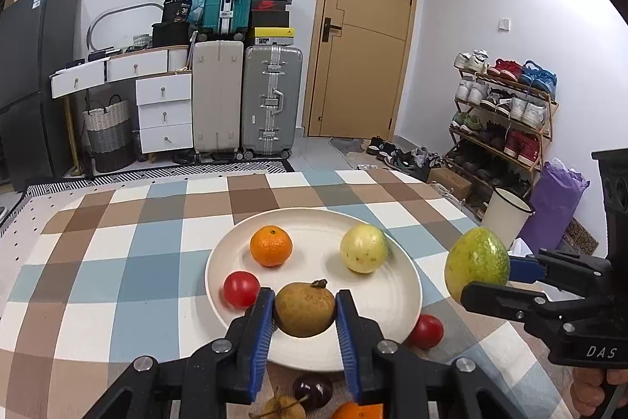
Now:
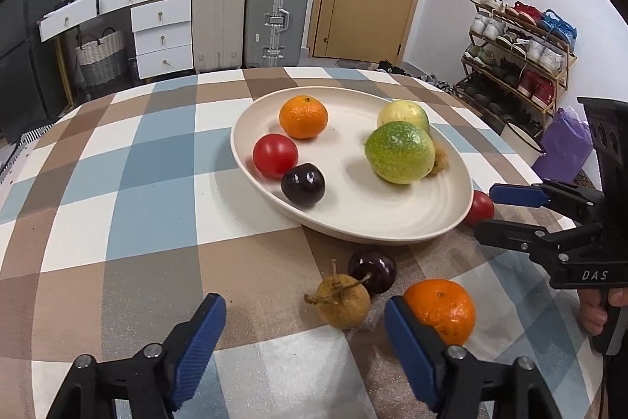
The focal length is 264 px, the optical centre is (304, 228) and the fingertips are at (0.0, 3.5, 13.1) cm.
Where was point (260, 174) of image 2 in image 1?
[229, 304]
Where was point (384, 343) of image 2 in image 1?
out of view
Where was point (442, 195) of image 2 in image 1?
[394, 307]
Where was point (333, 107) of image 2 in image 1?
[302, 228]
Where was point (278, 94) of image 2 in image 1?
[251, 220]
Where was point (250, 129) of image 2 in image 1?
[225, 257]
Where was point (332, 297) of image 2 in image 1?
[273, 413]
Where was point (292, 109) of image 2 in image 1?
[259, 241]
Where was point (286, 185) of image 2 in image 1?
[249, 317]
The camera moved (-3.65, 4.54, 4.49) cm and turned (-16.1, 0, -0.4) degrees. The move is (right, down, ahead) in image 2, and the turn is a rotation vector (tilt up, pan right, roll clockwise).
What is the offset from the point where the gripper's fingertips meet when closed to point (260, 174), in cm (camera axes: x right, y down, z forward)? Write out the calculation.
In image 1: (229, 304)
Lens distortion: too large to triangulate
Depth by eye ≈ 20.5 cm
Right of the camera = (x − centre x) × depth / focal length = (260 − 304) × 20.5 / 264 = -3.4 cm
Down from the camera = (y − centre y) × depth / focal length = (174 − 228) × 20.5 / 264 = -4.2 cm
Offset = (right, down, depth) − fingertips = (-3.4, -4.2, 20.5) − (0.0, 3.5, 13.1) = (-3.4, -7.7, 7.4) cm
Would the fingertips close on that exact spot? no
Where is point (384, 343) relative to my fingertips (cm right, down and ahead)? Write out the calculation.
In image 1: out of view, so can't triangulate
Depth by eye ≈ 14.5 cm
Right of the camera ≈ 4.9 cm
Down from the camera ≈ 7.0 cm
Offset = (right, down, depth) − fingertips = (4.9, 7.0, 14.5) − (0.0, 3.5, 13.1) = (4.9, 3.5, 1.4) cm
Would the fingertips close on that exact spot? no
